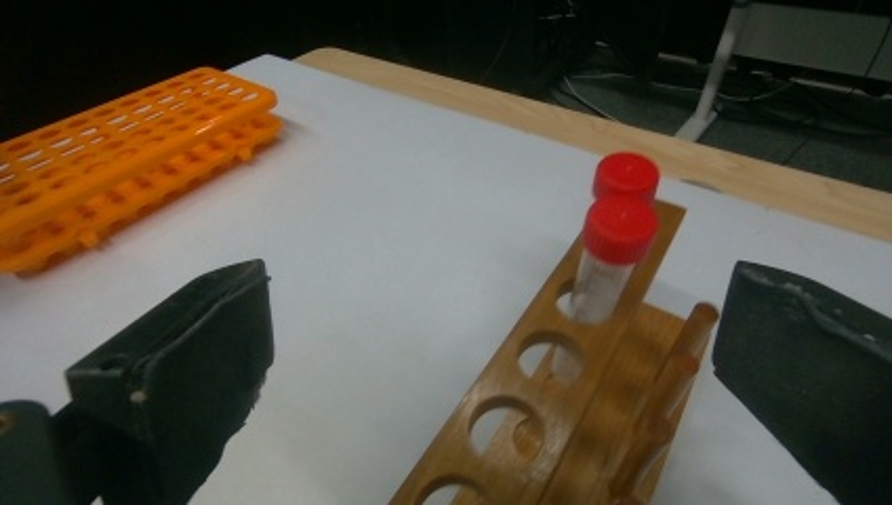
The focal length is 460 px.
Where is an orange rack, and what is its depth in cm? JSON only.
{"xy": [106, 163], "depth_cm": 34.2}
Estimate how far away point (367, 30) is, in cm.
157.9
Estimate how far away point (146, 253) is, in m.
0.34
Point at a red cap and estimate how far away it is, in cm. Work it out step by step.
Pixel: (621, 217)
Edges: (586, 219), (651, 241)
Span in the image = sqrt((651 - 586)^2 + (241 - 219)^2) = 69 px
Real span ≈ 2.0 cm
Distance = focal length * real span / span in the image = 460 * 2.0 / 69 = 13.3 cm
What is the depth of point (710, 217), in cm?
32.6
